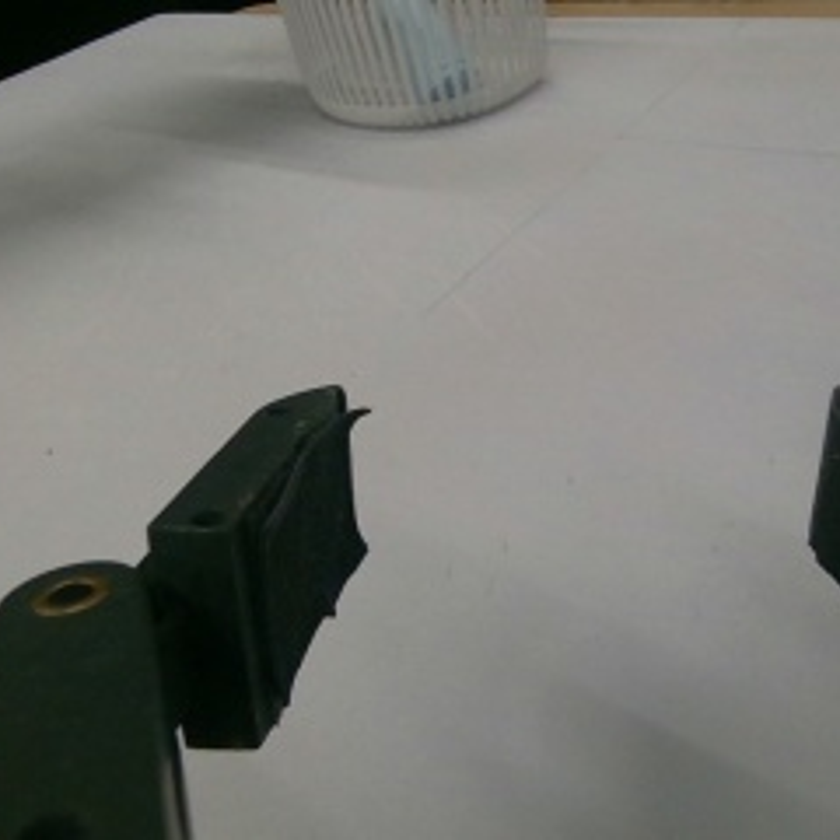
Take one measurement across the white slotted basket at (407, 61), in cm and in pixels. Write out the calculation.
Actual size ≈ 11.5 cm
Opposite edges: (299, 63), (544, 63)
Size in pixels = 544 − 299 = 245 px
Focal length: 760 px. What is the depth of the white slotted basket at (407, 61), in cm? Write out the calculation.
Depth = focal length × actual size / size in pixels = 760 × 11.5 / 245 = 35.7 cm
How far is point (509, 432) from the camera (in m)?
0.195
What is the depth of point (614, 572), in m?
0.160
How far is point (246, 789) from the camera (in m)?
0.137
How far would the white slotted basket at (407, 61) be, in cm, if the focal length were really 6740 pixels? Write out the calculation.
Depth = focal length × actual size / size in pixels = 6740 × 11.5 / 245 = 316.4 cm
